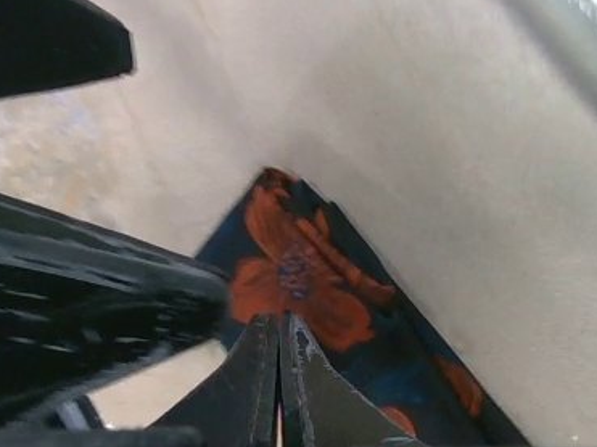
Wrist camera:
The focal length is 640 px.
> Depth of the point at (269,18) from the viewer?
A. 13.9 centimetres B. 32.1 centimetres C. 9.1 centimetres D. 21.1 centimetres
D.
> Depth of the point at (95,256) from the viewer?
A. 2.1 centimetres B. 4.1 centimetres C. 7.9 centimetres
C.
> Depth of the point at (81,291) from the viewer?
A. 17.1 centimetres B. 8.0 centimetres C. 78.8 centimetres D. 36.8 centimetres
B.
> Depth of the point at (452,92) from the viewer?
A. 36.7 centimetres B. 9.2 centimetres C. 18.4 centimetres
C.
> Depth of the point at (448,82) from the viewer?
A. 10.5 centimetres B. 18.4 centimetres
B.
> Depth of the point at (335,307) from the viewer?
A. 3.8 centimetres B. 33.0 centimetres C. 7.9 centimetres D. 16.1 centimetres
D.
